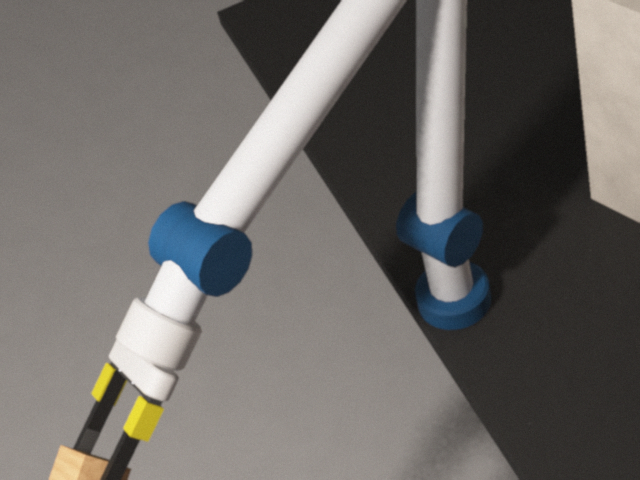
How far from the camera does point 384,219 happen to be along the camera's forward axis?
1898 mm

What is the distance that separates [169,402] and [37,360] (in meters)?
0.31

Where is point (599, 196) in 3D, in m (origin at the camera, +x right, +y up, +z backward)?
(0.361, 0.056, -1.830)

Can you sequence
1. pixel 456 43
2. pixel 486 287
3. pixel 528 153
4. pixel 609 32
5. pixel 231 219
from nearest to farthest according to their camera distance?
1. pixel 231 219
2. pixel 456 43
3. pixel 609 32
4. pixel 486 287
5. pixel 528 153

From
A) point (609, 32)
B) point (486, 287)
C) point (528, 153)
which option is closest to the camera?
point (609, 32)

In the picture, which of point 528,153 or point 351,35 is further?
point 528,153

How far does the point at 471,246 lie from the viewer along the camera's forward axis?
5.481 ft

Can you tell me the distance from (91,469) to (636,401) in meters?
0.63

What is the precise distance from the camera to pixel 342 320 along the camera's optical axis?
102.74 inches

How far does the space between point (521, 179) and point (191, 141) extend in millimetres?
1276

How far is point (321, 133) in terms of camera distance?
204.2 cm

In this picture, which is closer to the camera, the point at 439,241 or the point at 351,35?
the point at 351,35

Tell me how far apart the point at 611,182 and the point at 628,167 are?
51 millimetres

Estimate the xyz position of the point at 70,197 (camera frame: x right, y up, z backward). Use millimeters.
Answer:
(-528, 90, -2999)

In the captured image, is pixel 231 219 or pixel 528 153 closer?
pixel 231 219

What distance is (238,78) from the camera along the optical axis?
315.7cm

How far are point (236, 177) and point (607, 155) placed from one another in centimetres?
58.8

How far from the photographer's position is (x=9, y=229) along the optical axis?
297.0cm

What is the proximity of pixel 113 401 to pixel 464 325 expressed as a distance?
1.629ft

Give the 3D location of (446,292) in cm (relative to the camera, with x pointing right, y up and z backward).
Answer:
(15.3, -6.4, -171.9)

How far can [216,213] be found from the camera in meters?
1.36

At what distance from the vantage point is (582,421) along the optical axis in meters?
1.61

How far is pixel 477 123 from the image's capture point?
6.525 ft
